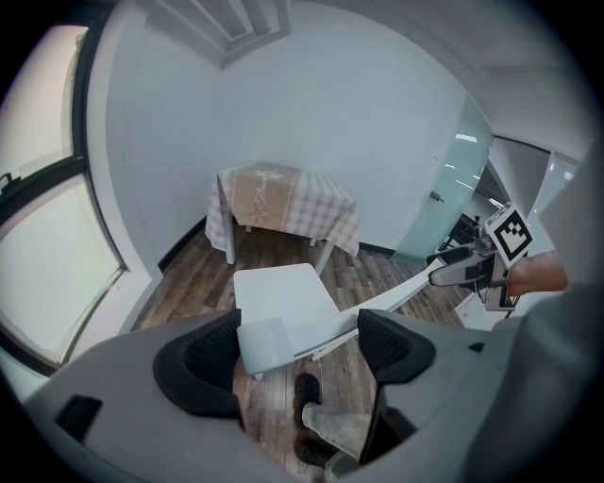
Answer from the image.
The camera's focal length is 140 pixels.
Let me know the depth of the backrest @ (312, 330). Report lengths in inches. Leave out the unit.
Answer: 3
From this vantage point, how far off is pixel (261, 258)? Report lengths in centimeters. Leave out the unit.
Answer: 127
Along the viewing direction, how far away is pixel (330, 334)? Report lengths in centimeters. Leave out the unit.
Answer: 8
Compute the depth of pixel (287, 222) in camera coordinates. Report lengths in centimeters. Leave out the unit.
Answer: 83
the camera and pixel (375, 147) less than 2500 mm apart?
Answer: Yes
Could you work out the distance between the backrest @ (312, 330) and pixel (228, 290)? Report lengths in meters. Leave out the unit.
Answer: 1.06
